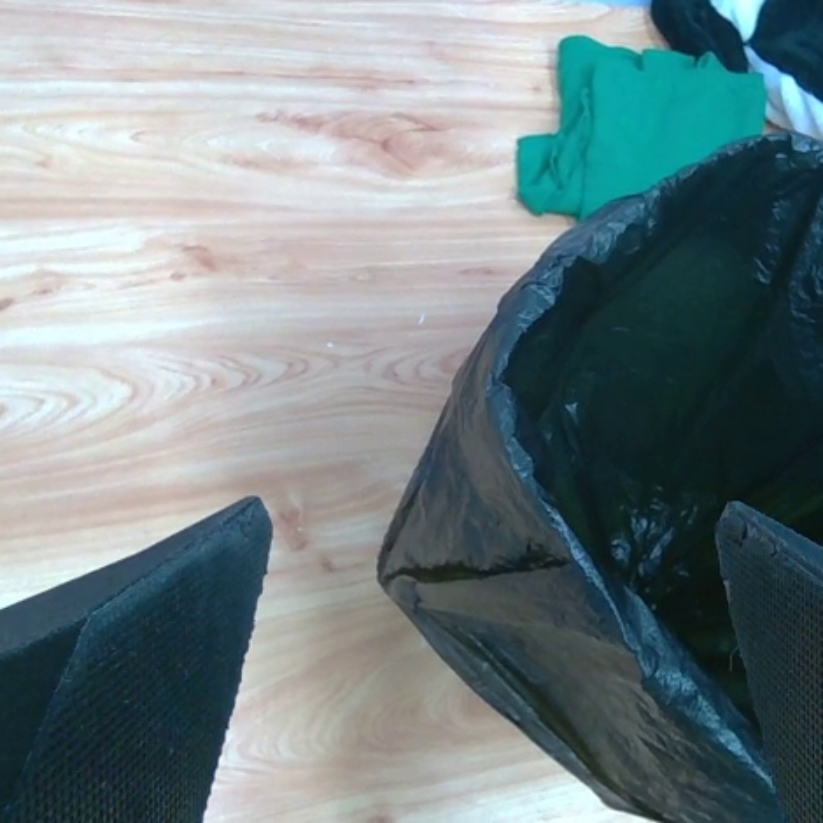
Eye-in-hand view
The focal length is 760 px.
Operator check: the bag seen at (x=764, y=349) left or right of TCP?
right
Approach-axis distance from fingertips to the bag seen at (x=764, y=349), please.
0.156 m
